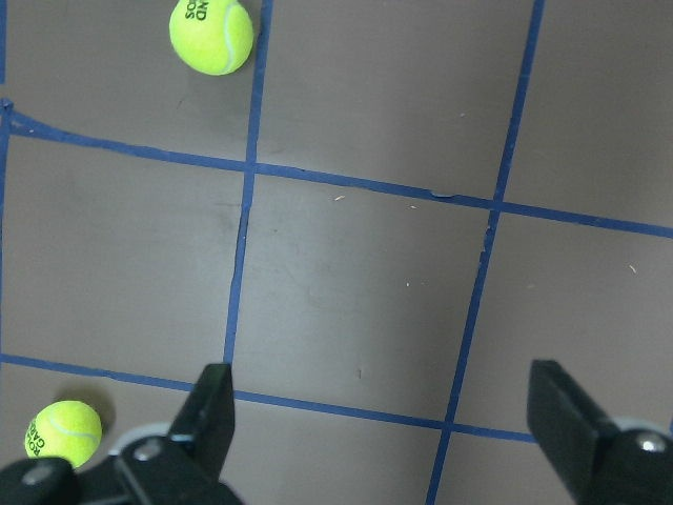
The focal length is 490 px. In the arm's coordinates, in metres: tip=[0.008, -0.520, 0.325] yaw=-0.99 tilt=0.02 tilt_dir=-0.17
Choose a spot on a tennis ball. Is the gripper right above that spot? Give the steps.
Tennis ball: pixel (211, 32)
Going straight down, the gripper lands at: (360, 226)
Error right in the image ≈ -0.116 m
Error up in the image ≈ 0.166 m
Image right, in the arm's axes = (cos(yaw), sin(yaw)) = (cos(-0.99), sin(-0.99)) = (0.549, -0.836)
Image up, in the arm's axes = (-sin(yaw), cos(yaw)) = (0.836, 0.549)
Move = error right × image right + error up × image up = -0.116 × (0.549, -0.836) + 0.166 × (0.836, 0.549) = (0.075, 0.188) m
New position = tip + move = (0.008, -0.520) + (0.075, 0.188) = (0.083, -0.332) m
Length of the move = √(0.075² + 0.188²) = 0.202 m
Lined up (within 0.02 m)? 0.202 ≥ 0.02, so no
